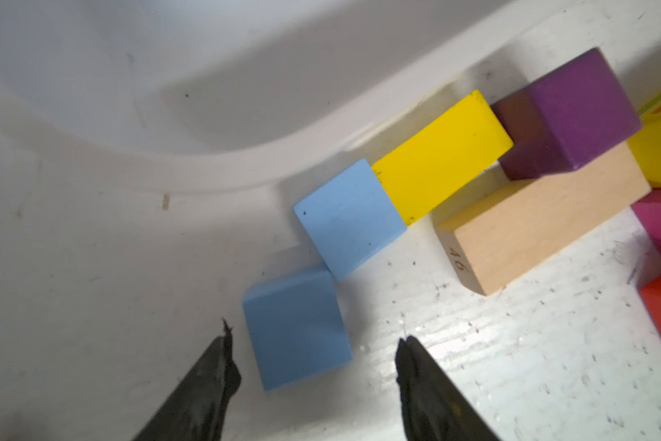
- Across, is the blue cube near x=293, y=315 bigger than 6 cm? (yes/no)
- no
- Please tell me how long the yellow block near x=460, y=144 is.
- 4.8 cm
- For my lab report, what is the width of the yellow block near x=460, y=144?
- 2.4 cm
